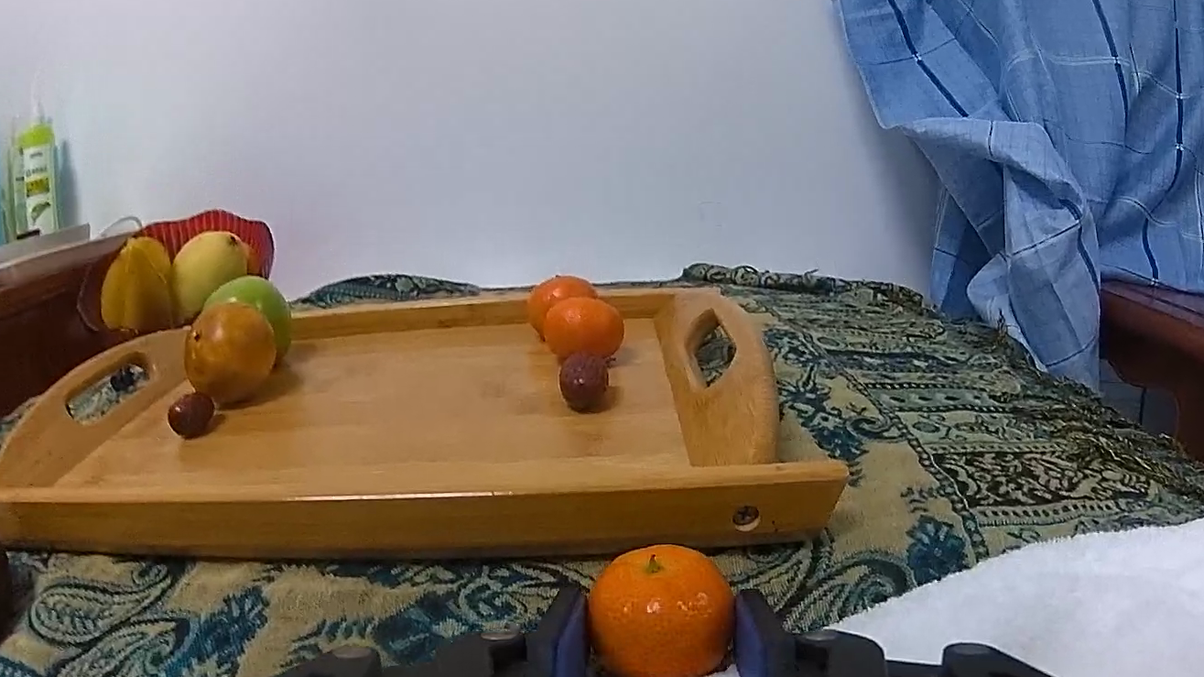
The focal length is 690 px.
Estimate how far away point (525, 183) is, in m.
0.74
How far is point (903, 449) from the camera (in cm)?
27.7
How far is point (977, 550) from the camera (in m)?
0.21
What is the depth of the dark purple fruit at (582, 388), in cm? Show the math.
True size ≈ 2.6 cm
Endpoints: (581, 411), (585, 353)
Apparent size = √((585 - 581)² + (411 - 353)²) = 58 px
Depth = focal length × true size / apparent size = 690 × 2.6 / 58 = 30.9 cm
